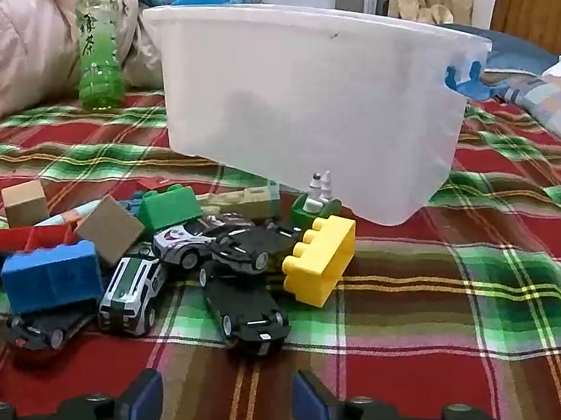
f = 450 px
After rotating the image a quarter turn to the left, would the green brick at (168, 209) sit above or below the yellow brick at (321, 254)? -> below
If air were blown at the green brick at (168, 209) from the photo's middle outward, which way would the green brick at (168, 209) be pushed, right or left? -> left
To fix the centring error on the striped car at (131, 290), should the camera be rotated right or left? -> left
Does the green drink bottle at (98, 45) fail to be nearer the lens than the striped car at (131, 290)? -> yes
